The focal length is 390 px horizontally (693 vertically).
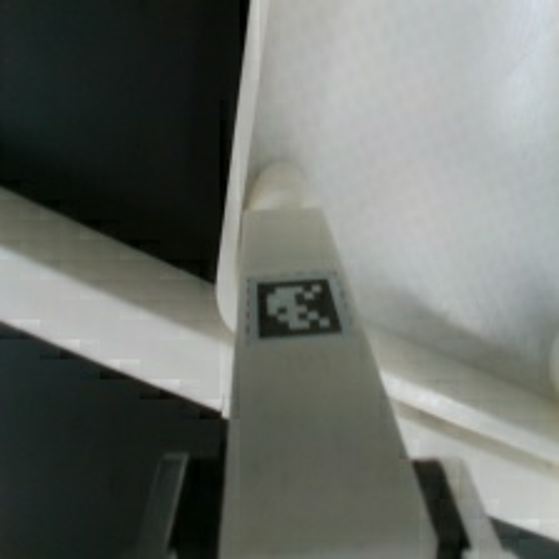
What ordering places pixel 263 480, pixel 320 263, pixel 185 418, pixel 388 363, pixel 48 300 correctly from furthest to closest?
pixel 185 418 > pixel 388 363 > pixel 48 300 > pixel 320 263 > pixel 263 480

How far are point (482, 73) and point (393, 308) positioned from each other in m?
0.073

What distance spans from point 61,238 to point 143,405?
0.067 m

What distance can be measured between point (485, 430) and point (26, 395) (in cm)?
23.9

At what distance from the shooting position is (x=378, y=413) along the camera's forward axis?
0.238 feet

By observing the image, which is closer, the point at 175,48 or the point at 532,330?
the point at 175,48

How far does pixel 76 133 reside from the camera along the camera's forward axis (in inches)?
7.15

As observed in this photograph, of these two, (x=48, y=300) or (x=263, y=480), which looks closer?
(x=263, y=480)

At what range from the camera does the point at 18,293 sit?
0.547 feet

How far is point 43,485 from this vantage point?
0.231 metres

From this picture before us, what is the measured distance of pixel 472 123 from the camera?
0.593 feet

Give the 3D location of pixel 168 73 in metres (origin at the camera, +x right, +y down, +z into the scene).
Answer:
(-0.051, -0.050, 0.176)

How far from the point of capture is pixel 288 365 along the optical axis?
0.082 m

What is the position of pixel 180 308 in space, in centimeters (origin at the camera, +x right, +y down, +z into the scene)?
(-4.7, 0.8, 18.0)

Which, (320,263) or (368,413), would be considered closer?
(368,413)

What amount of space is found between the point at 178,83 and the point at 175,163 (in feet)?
0.068

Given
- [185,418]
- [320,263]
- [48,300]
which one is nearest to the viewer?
[320,263]

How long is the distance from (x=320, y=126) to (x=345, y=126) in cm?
1.1

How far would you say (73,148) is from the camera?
183mm

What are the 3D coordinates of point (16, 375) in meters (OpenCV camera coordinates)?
(-0.144, 0.030, 0.213)

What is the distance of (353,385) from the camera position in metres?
0.078

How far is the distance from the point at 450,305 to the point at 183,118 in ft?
0.466

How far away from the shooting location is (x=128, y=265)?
0.185 m
